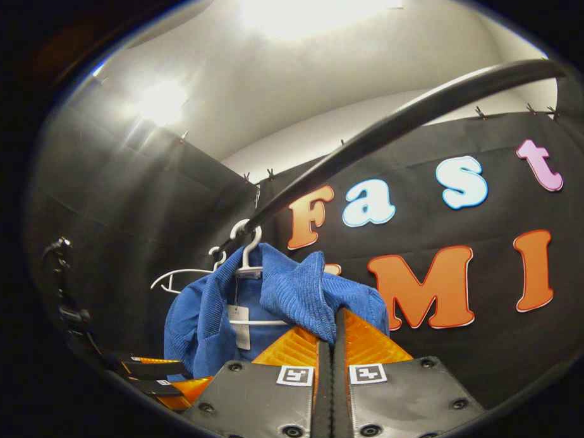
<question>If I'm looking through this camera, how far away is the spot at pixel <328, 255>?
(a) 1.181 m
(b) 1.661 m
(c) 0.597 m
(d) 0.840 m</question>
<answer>d</answer>
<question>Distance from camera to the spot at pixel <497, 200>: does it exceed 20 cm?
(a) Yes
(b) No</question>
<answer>a</answer>
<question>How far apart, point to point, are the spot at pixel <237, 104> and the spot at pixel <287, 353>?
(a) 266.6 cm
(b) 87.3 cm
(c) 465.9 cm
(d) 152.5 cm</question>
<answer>a</answer>
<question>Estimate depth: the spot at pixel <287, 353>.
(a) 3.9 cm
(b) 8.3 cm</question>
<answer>b</answer>
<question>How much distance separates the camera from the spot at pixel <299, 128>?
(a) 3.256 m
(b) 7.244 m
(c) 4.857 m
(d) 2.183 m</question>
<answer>d</answer>
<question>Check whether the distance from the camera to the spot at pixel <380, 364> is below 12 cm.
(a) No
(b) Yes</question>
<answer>b</answer>
